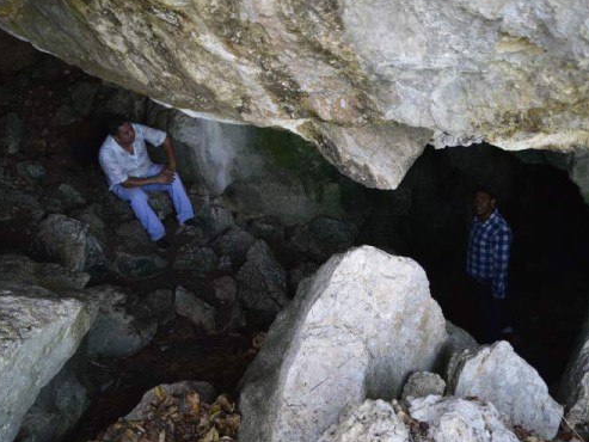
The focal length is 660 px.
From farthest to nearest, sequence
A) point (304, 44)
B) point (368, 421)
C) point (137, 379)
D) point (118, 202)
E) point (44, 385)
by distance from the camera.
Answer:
1. point (118, 202)
2. point (137, 379)
3. point (44, 385)
4. point (304, 44)
5. point (368, 421)

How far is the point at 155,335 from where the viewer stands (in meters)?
7.38

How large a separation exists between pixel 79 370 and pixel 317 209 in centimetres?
408

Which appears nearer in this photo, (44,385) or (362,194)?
(44,385)

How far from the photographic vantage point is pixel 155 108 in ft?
29.3

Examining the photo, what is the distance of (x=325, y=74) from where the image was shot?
15.7 ft

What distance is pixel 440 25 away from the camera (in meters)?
4.19

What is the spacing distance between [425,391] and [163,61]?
318 centimetres

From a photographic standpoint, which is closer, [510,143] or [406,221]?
[510,143]

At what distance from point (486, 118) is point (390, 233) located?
4.90 m

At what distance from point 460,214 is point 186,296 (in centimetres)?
460

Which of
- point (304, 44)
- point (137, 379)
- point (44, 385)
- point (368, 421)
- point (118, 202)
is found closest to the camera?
point (368, 421)

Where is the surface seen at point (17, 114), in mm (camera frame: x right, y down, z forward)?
(-3947, -1523, 9311)

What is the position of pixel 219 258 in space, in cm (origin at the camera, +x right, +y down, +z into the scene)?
(-96, 48, 844)

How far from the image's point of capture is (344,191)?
366 inches

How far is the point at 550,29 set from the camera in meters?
3.99

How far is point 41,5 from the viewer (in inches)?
204

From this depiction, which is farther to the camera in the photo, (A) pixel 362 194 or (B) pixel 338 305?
(A) pixel 362 194

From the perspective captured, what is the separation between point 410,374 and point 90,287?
3951 mm

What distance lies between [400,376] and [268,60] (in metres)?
2.59

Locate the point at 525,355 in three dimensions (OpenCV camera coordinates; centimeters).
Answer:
(288, 168, 833)

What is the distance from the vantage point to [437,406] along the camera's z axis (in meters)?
4.01

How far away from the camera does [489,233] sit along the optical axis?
24.2 feet
